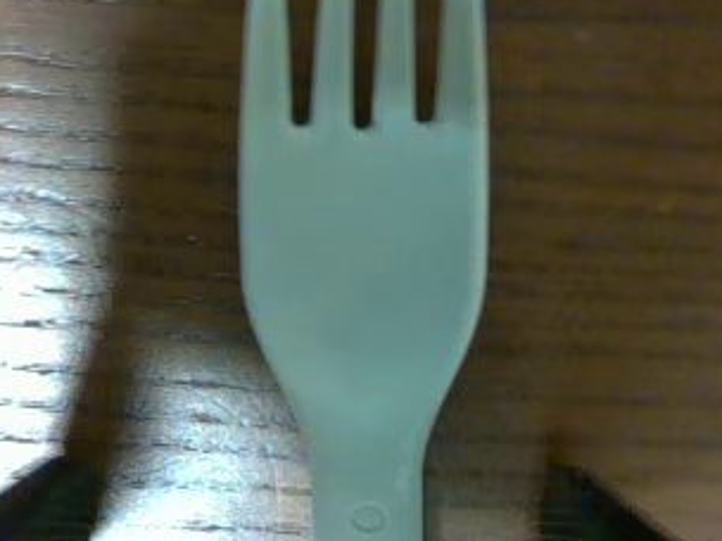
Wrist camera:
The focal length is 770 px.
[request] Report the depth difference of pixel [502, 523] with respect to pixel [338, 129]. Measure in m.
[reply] 0.022 meters
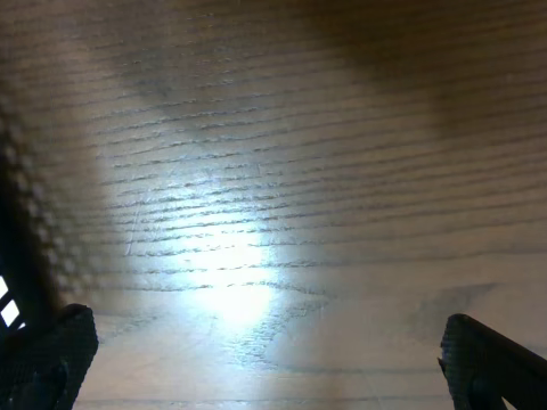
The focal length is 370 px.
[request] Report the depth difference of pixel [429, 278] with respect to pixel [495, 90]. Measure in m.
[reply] 0.034 meters
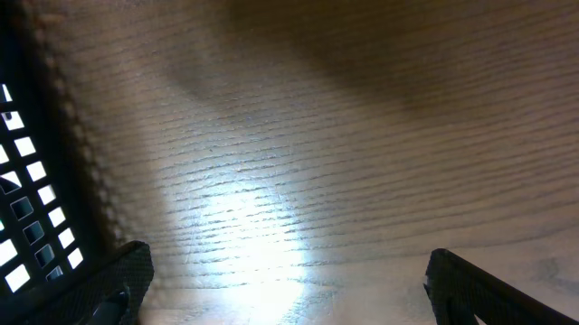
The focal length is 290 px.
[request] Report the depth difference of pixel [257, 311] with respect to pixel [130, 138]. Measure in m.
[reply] 0.033 meters
